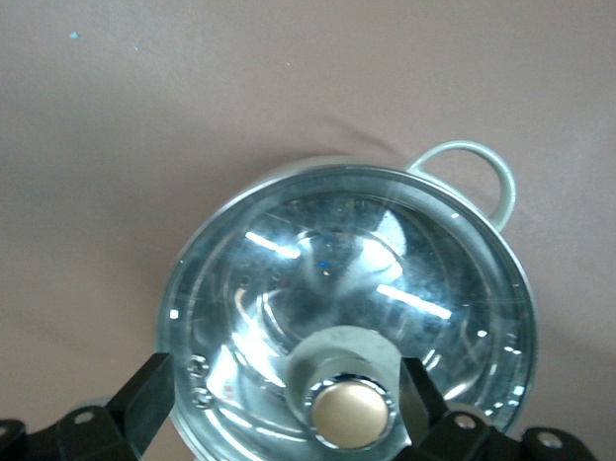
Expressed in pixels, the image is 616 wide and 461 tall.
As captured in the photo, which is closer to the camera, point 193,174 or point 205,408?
point 205,408

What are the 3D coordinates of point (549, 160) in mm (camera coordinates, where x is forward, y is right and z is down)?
(350, 223, -65)

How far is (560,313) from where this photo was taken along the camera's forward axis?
1.233 ft

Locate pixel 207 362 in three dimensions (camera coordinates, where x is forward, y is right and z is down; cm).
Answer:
(24.7, -6.5, 8.6)

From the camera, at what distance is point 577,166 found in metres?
0.35

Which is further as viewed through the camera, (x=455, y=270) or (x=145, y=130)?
(x=145, y=130)

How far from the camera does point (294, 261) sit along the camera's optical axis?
26.3cm

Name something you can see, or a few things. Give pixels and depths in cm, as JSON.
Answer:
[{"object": "copper-coloured knob", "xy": [350, 414], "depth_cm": 18.6}]

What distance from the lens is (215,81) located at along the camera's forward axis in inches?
13.41

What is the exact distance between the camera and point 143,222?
36.4 cm

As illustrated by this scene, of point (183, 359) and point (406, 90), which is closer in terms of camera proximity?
point (183, 359)

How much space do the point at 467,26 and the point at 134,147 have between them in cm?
31.5

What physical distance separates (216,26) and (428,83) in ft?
0.63

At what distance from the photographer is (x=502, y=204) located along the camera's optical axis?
0.24 metres

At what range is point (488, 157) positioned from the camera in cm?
23.9

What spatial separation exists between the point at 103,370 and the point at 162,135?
24.7cm

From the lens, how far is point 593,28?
0.33 metres

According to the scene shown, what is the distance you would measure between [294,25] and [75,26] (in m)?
0.19
